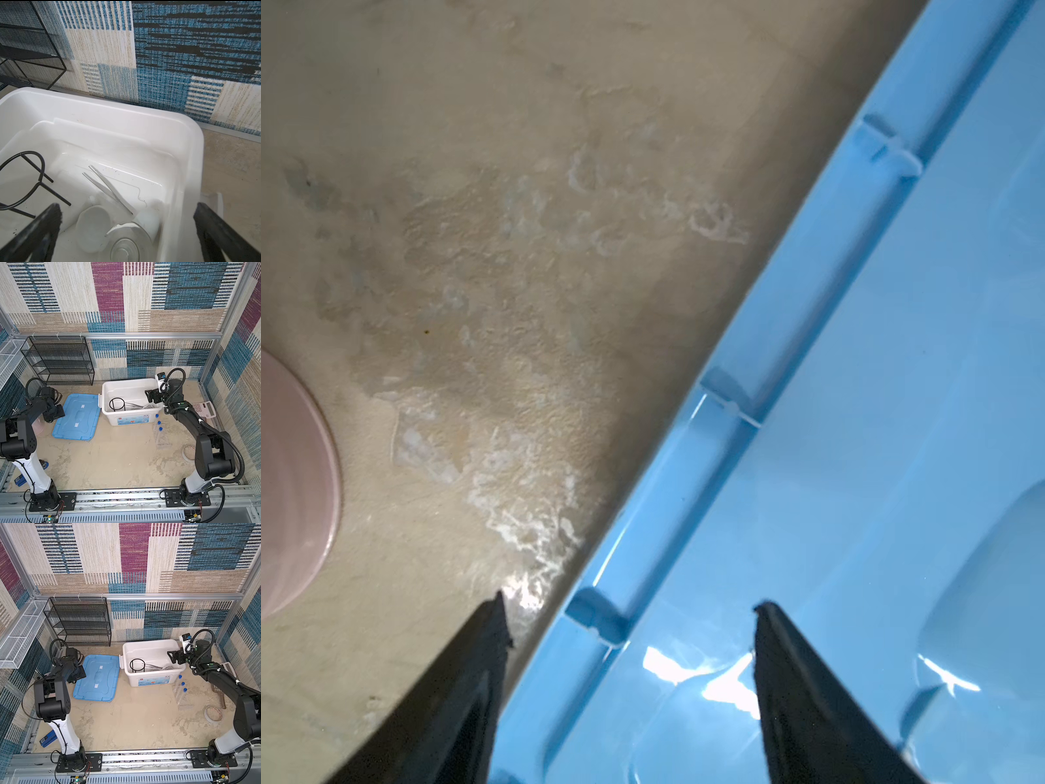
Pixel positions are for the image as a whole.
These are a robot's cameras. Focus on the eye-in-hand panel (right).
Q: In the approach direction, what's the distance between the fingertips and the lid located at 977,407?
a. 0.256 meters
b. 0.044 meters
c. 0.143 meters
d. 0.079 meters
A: b
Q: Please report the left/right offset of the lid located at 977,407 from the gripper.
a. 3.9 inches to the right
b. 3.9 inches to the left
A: a
